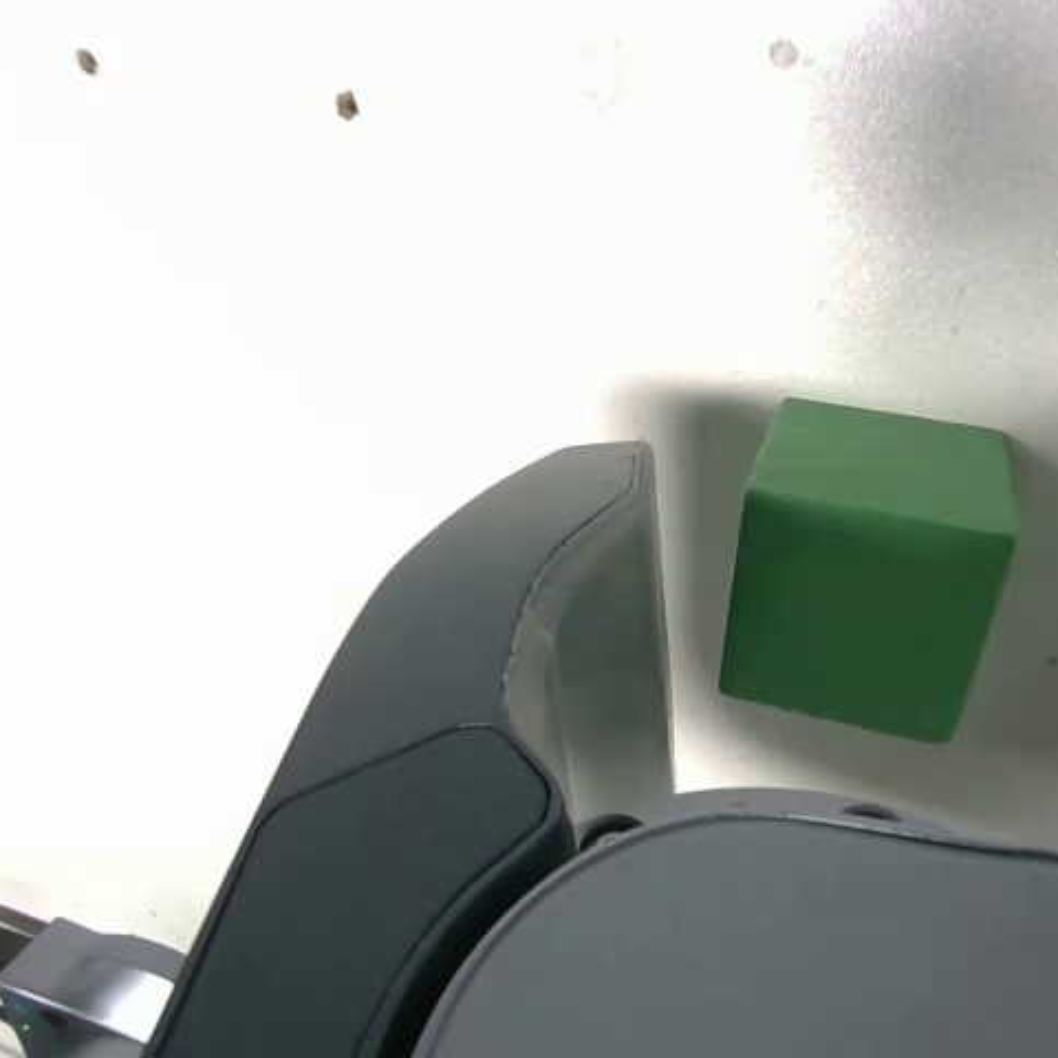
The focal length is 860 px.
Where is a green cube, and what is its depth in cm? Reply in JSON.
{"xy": [878, 534], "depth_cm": 12.5}
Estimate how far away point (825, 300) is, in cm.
15.0
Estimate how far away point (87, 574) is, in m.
0.243
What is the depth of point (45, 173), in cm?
18.2
